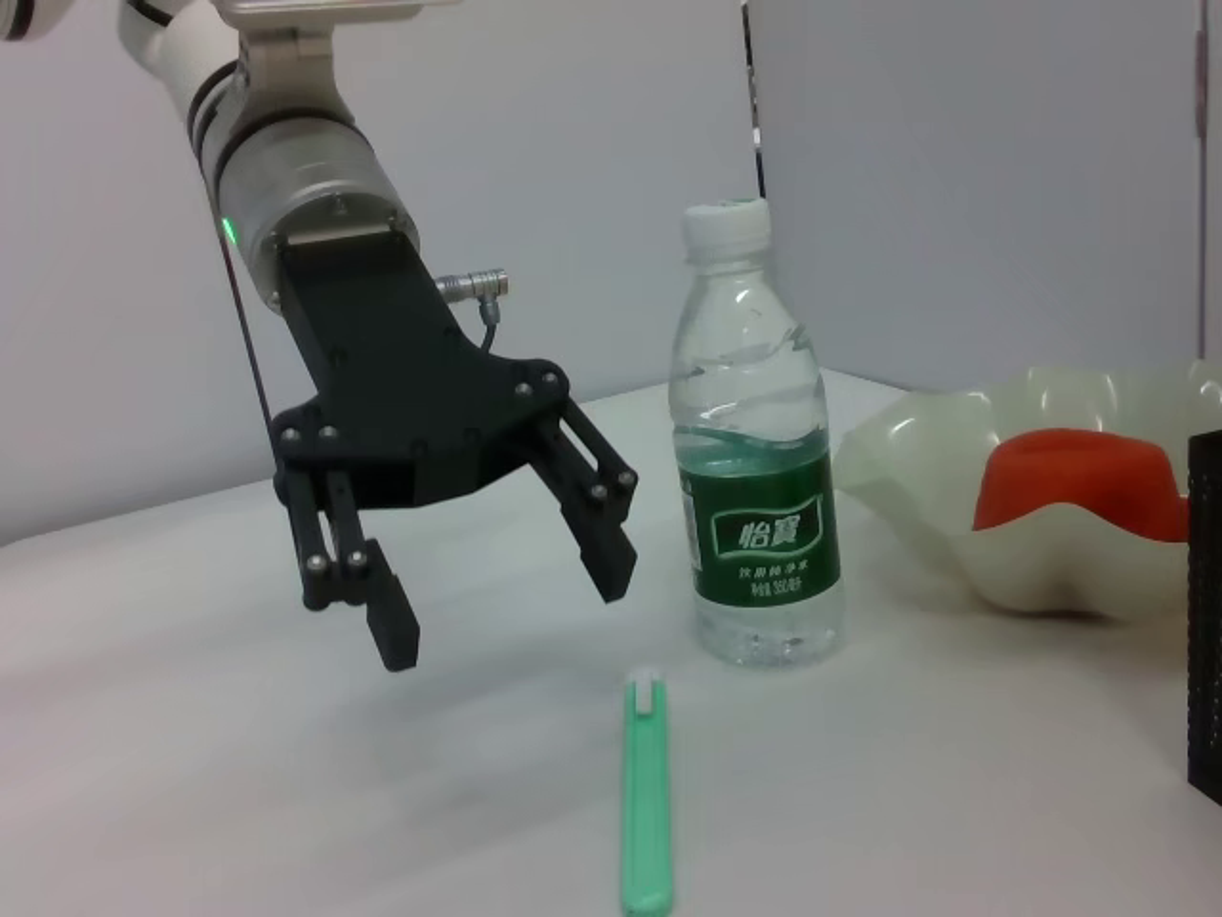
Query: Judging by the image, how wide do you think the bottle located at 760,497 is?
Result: About 58 mm across.
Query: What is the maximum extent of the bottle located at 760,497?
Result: 177 mm.
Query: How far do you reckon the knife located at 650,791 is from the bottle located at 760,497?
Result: That's roughly 116 mm.
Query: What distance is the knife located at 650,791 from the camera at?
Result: 372 mm or so.
